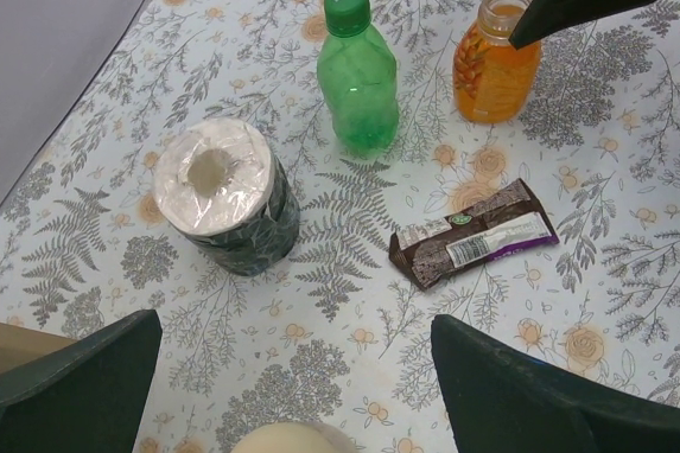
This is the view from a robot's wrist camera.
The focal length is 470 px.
Query: For a person standing opposite the camera and facing it, which side of the orange bottle near (493, 74) is the green cap near (345, 2) on from their point of view, left or right?
Result: Right.
Query: If pixels are streamed from the bottom row upward, does the orange bottle near (493, 74) arrive before the green cap near (345, 2)?
Result: Yes.
Query: If this image were displayed mirrored, would the orange bottle near (493, 74) show up on the left or right half?
Result: Left.
Query: Ranking the objects by how close they appear to the image's bottom edge, closest first, does the green cap near (345, 2) rank above the orange bottle near (493, 74)?
Result: No.
